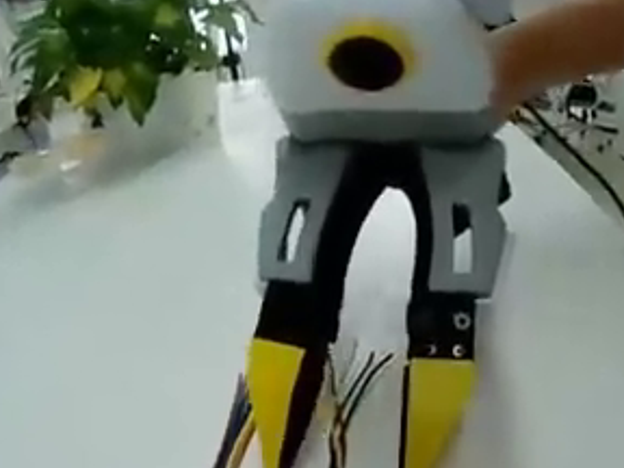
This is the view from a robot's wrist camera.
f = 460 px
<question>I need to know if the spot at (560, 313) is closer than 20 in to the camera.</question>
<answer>Yep.</answer>
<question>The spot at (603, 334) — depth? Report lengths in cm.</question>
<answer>19.8 cm.</answer>
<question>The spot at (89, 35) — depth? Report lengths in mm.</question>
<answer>565 mm.</answer>
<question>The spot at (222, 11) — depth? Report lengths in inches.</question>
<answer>26.0 in.</answer>
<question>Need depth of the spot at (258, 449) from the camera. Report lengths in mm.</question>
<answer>164 mm.</answer>
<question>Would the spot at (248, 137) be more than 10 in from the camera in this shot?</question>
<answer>Yep.</answer>
